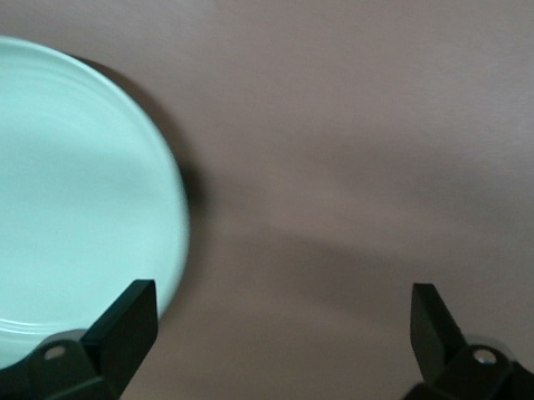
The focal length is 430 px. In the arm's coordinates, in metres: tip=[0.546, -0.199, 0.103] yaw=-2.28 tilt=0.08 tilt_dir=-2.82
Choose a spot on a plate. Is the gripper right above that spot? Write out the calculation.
Plate: at (53, 194)
Spot straight below the gripper: (283, 222)
Gap right in the picture ≈ -0.137 m
Gap up in the picture ≈ 0.022 m
Picture right, in the arm's axes = (cos(yaw), sin(yaw)) = (cos(-2.28), sin(-2.28)) = (-0.651, -0.759)
Picture up, in the arm's axes = (-sin(yaw), cos(yaw)) = (0.759, -0.651)
Move = gap right × picture right + gap up × picture up = -0.137 × (-0.651, -0.759) + 0.022 × (0.759, -0.651) = (0.106, 0.090) m
Goal = tip + move = (0.546, -0.199) + (0.106, 0.090) = (0.652, -0.109) m
Distance to move = √(0.106² + 0.090²) = 0.139 m
Lined up (within 0.02 m)? 0.139 ≥ 0.02, so no
